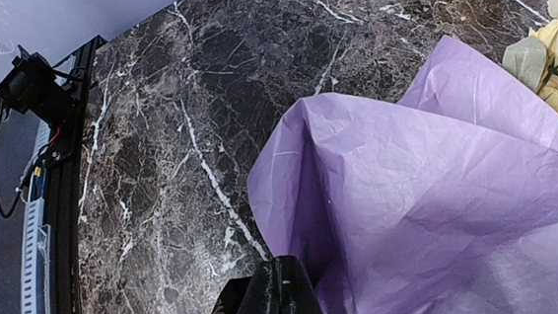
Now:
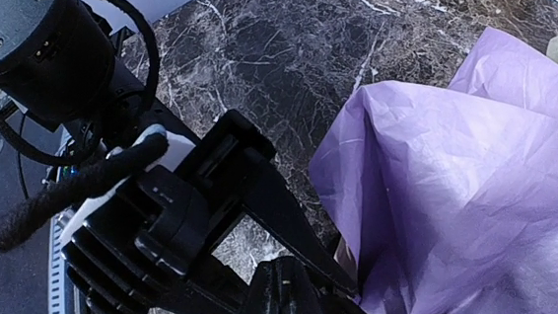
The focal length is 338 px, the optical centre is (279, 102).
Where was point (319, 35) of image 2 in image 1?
[282, 44]
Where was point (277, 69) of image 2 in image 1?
[240, 79]
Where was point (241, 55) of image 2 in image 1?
[205, 65]
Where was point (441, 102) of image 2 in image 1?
[378, 114]
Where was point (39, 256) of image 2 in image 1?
[13, 264]
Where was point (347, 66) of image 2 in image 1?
[308, 76]
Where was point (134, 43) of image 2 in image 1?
[106, 53]
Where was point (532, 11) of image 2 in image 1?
[499, 17]
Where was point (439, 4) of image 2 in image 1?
[403, 12]
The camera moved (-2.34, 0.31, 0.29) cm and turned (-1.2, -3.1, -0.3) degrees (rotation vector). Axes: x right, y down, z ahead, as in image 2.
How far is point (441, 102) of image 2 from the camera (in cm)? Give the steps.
Same point in image 1: (378, 114)
Lens distortion: too large to triangulate
Estimated depth ≈ 15.3 cm
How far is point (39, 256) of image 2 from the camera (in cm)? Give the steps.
Same point in image 1: (13, 264)
Lens distortion: too large to triangulate
Estimated depth ≈ 36.6 cm
